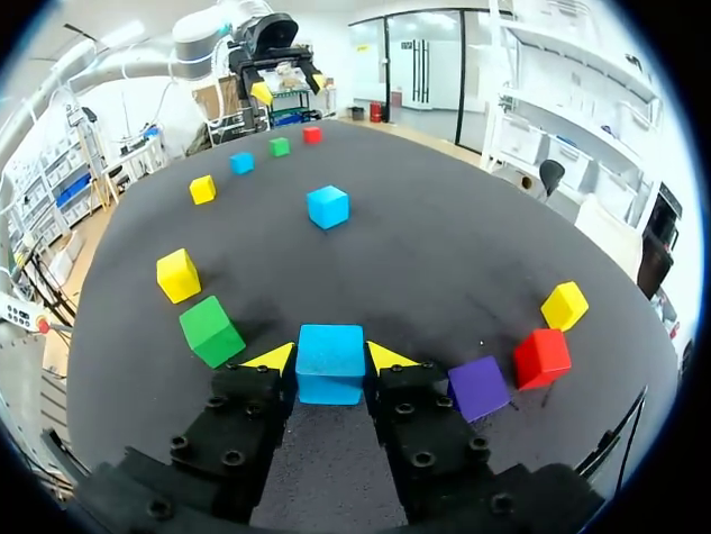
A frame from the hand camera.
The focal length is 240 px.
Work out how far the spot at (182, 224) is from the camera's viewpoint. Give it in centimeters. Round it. 25 cm.
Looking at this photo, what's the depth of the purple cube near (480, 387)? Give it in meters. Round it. Around 0.09 m.
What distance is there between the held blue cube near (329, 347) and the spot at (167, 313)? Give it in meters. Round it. Around 0.16 m.
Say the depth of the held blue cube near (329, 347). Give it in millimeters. Maybe 99 mm.
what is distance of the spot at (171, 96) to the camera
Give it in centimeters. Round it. Around 211 cm.
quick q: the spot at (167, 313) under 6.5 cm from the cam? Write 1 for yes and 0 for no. 0
